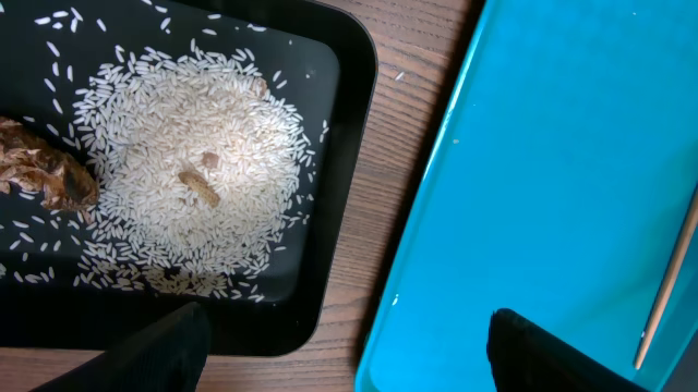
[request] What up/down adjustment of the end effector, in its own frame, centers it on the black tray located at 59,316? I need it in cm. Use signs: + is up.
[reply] -7.4
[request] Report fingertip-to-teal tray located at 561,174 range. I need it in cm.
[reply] 23.0
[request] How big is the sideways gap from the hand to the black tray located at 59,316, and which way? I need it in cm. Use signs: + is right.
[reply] -16.1
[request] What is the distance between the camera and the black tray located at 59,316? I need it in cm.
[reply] 19.6
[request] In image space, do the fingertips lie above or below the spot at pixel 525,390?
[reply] above
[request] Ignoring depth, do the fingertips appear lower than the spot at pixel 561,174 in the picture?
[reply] yes
